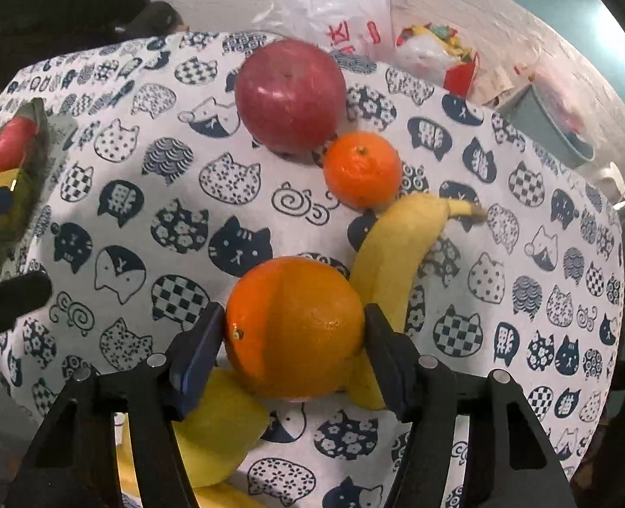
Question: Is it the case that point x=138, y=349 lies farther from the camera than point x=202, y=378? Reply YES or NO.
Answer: YES.

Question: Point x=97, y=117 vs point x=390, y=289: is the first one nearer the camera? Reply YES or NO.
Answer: NO.

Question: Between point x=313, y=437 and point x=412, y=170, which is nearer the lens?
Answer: It looks like point x=313, y=437 is nearer.

